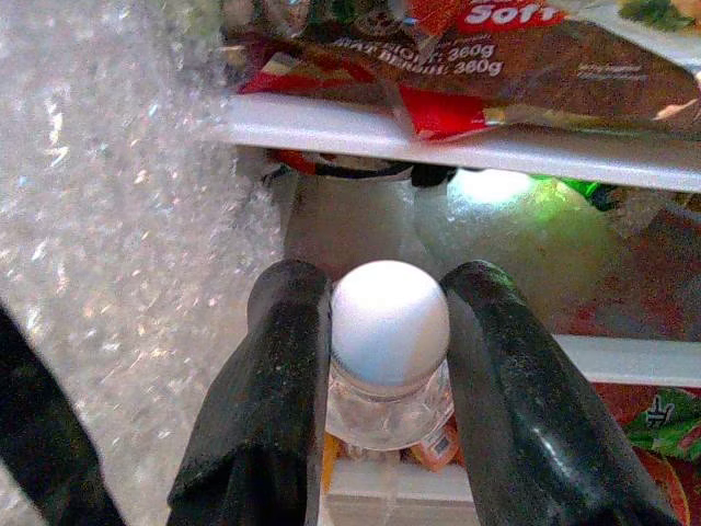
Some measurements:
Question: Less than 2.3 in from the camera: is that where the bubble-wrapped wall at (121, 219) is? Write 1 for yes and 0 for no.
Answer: 0

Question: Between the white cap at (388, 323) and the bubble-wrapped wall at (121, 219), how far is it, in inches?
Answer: 2.6 in.

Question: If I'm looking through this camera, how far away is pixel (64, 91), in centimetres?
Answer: 9.1 cm.

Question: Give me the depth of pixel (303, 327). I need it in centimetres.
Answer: 7.3 cm.

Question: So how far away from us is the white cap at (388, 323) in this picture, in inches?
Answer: 3.5 in.

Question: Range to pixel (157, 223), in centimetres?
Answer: 11.5 cm.

